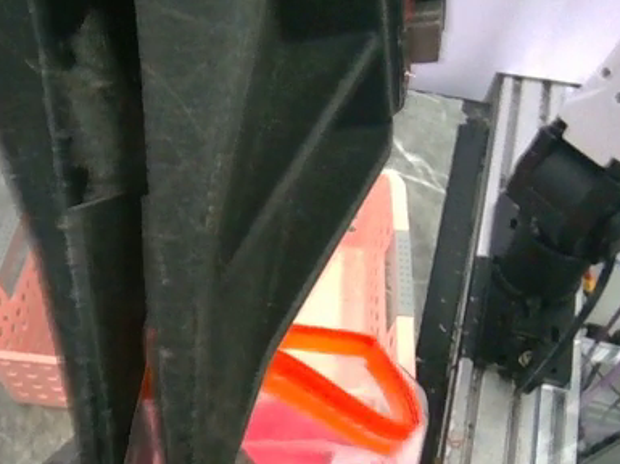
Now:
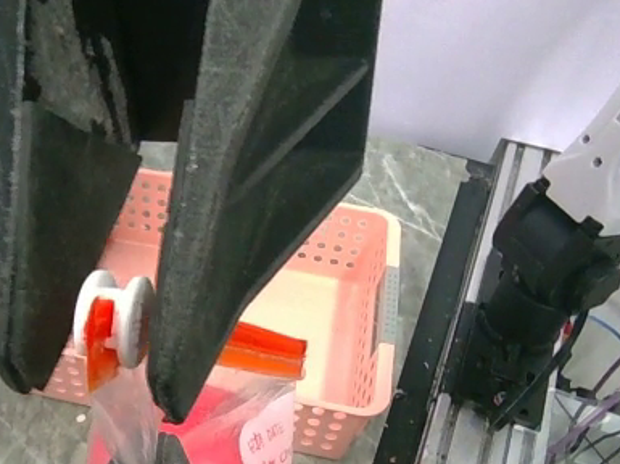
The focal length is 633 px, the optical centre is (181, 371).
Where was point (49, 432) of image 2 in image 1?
[53, 443]
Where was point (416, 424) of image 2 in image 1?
[438, 393]
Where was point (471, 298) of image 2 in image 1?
[482, 252]
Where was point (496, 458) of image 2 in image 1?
[527, 422]
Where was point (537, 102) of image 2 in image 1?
[532, 29]
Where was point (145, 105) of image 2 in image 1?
moved
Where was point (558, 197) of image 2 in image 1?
[577, 140]
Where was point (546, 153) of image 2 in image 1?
[546, 84]
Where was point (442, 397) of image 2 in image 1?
[463, 362]
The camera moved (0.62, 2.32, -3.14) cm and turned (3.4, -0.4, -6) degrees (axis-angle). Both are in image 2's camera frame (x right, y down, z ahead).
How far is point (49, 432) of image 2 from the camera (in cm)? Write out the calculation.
Match in image 1: (53, 443)
Lens distortion: small
Corrected for the turn = (53, 443) rotated by (-3.4, 0.4, 6) degrees = (48, 467)
Shift in y = 467 - 432 = 35 px
Pixels from centre = 467 - 371 = 96 px
Depth = (focal length · move down - pixels from centre · move ahead) / shift = (633 · 2.32 - 96 · (-3.14)) / 35 = (1468.56 - (-301.44)) / 35 = 1770 / 35 = 50.6 cm
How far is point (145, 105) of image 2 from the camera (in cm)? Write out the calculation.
Match in image 1: it moved, so can't triangulate
Depth ≈ 15.0 cm
